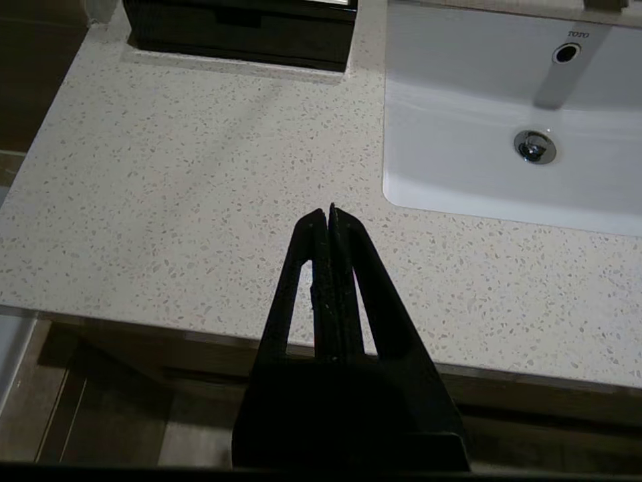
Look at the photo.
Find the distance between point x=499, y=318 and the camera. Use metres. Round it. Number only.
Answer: 0.34
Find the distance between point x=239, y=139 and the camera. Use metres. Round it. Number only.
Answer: 0.40
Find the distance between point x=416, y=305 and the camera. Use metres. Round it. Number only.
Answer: 0.34
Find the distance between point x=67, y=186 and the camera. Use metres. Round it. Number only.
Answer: 0.36
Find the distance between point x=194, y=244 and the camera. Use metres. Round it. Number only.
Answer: 0.35
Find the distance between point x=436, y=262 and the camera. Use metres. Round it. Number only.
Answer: 0.36
